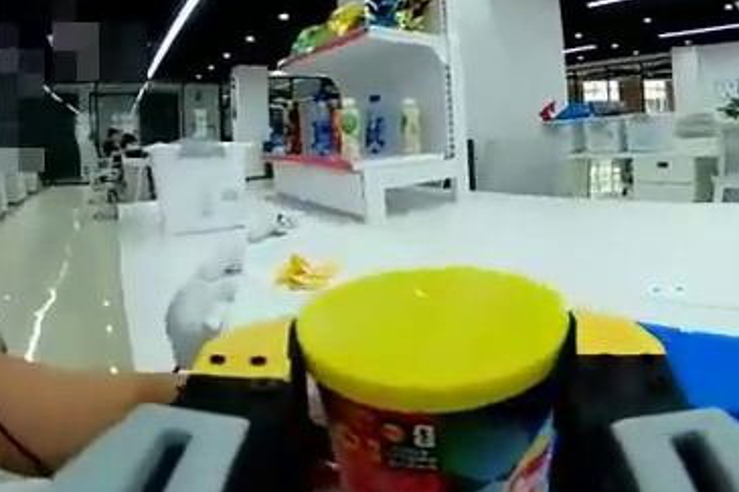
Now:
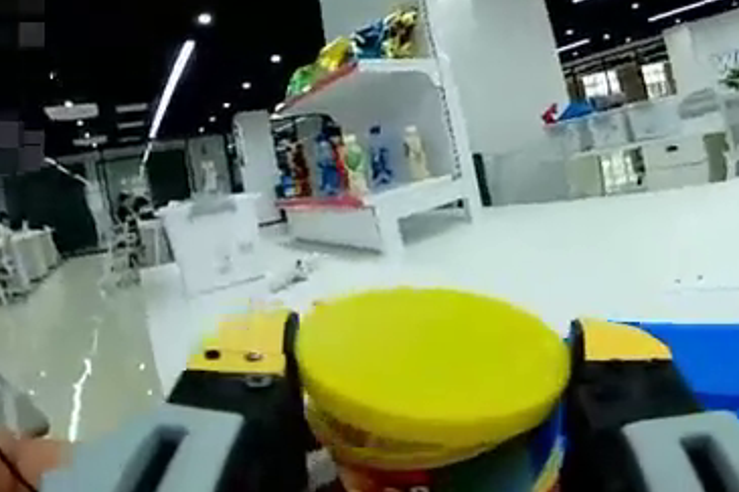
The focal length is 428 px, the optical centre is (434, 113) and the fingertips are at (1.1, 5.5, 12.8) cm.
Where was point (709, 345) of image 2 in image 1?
[688, 350]
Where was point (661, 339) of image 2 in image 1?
[654, 334]
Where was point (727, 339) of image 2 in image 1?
[706, 347]
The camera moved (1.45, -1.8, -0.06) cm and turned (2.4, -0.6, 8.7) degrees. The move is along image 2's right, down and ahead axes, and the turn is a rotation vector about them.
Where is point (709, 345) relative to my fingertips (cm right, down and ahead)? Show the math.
In image 1: (688, 350)
Lens distortion: significant, but it mostly cancels in the depth
With the camera's turn undone = (688, 350) rotated by (-2.4, 0.6, -8.7) degrees = (735, 332)
Parallax in x = 735 - 709 = 26 px
Pixels from centre = 735 - 434 = 301 px
Depth = (focal length * move right - pixels from centre * move ahead) / parallax = (428 * 1.45 - 301 * (-0.06)) / 26 = (620.6 - (-18.06)) / 26 = 638.66 / 26 = 24.6 cm
Right of the camera: about 21.4 cm
Down from the camera: about 18.1 cm
From the fingertips = (right, down, depth) - fingertips = (21.4, 18.1, 24.6) - (1.1, 5.5, 12.8) = (20.3, 12.6, 11.8) cm
Between the fingers? no
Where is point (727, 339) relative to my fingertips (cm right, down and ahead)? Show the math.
In image 1: (706, 347)
Lens distortion: significant, but it mostly cancels in the depth
With the camera's turn undone = (706, 347) rotated by (-2.4, 0.6, -8.7) degrees = (753, 327)
Parallax in x = 753 - 727 = 26 px
Pixels from centre = 753 - 434 = 319 px
Depth = (focal length * move right - pixels from centre * move ahead) / parallax = (428 * 1.45 - 319 * (-0.06)) / 26 = (620.6 - (-19.14)) / 26 = 639.74 / 26 = 24.6 cm
Right of the camera: about 23.4 cm
Down from the camera: about 18.0 cm
From the fingertips = (right, down, depth) - fingertips = (23.4, 18.0, 24.6) - (1.1, 5.5, 12.8) = (22.3, 12.5, 11.8) cm
Between the fingers? no
